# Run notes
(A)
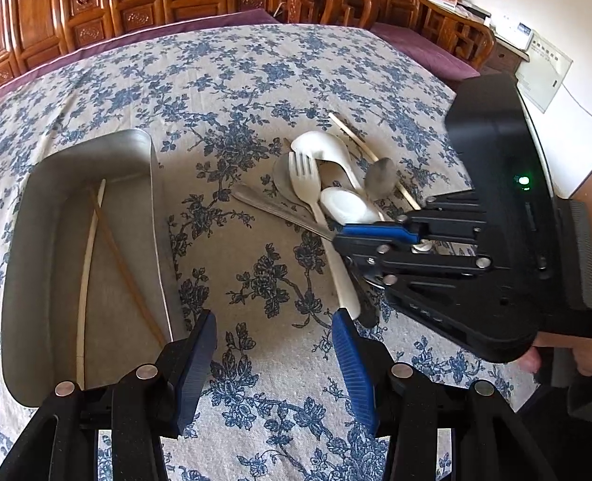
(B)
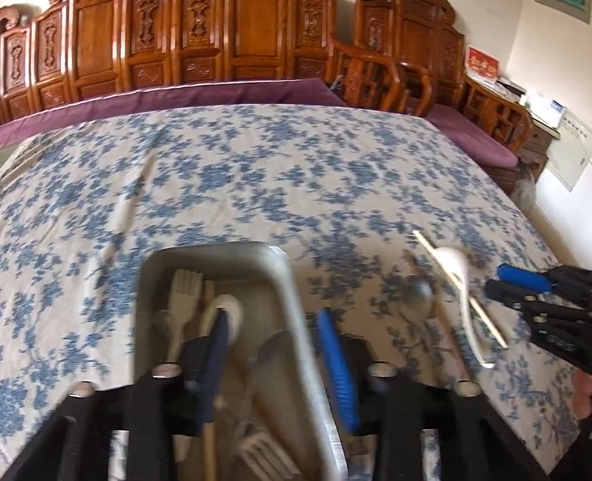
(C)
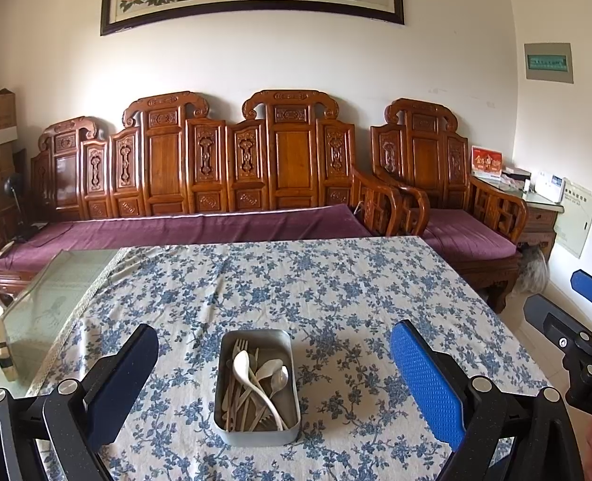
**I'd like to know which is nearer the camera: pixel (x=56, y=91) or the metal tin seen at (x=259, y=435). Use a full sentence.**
Looking at pixel (x=56, y=91) and the metal tin seen at (x=259, y=435), what sits nearer the lens is the metal tin seen at (x=259, y=435).

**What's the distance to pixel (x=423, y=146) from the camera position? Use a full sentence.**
From the viewpoint of this photo, pixel (x=423, y=146) is 156.4 centimeters away.

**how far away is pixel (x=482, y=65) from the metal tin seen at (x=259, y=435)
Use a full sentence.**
Taking depth into account, the metal tin seen at (x=259, y=435) and pixel (x=482, y=65) are 227.5 centimeters apart.

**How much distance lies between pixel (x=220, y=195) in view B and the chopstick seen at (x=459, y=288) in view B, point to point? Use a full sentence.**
The segment joining pixel (x=220, y=195) in view B and the chopstick seen at (x=459, y=288) in view B has a length of 31.7 centimeters.

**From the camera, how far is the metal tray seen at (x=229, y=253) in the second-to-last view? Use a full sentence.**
Relative to the camera, the metal tray seen at (x=229, y=253) in the second-to-last view sits at a depth of 24.4 centimeters.

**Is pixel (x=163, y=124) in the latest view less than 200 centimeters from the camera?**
Yes.

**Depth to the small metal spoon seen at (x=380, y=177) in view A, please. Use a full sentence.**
The camera sees the small metal spoon seen at (x=380, y=177) in view A at a depth of 24.3 centimeters.

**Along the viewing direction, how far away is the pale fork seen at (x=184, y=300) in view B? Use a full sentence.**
Relative to the camera, the pale fork seen at (x=184, y=300) in view B sits at a depth of 23.8 centimeters.

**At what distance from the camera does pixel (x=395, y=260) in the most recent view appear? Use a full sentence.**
The z-distance from the camera to pixel (x=395, y=260) in the most recent view is 85.3 centimeters.

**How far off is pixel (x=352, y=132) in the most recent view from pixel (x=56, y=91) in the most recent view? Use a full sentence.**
Measured point to point, pixel (x=56, y=91) in the most recent view and pixel (x=352, y=132) in the most recent view are 190.1 centimeters apart.

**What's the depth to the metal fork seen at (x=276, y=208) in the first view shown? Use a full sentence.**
The depth of the metal fork seen at (x=276, y=208) in the first view shown is 24.2 centimeters.

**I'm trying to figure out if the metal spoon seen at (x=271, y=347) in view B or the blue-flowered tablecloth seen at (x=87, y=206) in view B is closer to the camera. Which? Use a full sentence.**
Measured from the camera, the closer of the metal spoon seen at (x=271, y=347) in view B and the blue-flowered tablecloth seen at (x=87, y=206) in view B is the metal spoon.

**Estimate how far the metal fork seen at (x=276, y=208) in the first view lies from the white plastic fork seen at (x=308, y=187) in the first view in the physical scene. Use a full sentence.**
Measured point to point, the white plastic fork seen at (x=308, y=187) in the first view and the metal fork seen at (x=276, y=208) in the first view are 3.5 centimeters apart.

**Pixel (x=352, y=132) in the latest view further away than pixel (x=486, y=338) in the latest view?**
Yes.

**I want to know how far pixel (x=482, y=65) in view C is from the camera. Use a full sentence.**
Pixel (x=482, y=65) in view C has a depth from the camera of 142.0 centimeters.

